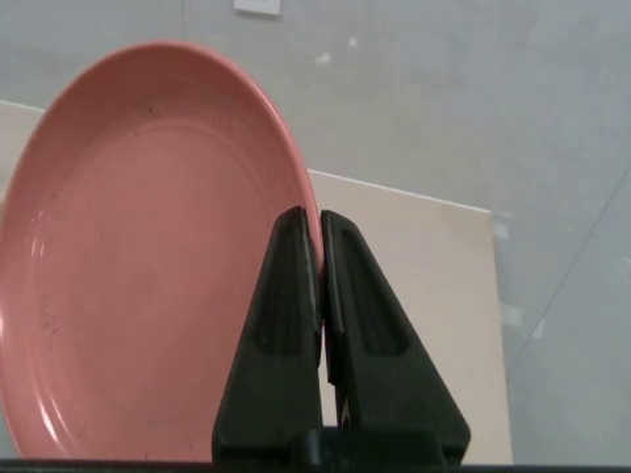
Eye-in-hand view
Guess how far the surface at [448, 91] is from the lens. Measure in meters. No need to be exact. About 0.69 metres
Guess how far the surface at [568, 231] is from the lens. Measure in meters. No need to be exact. About 0.75 metres
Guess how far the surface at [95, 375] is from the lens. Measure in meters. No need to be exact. About 0.18 metres
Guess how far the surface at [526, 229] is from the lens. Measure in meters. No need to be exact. About 0.77 metres
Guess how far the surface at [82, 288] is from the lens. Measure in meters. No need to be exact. About 0.18 metres
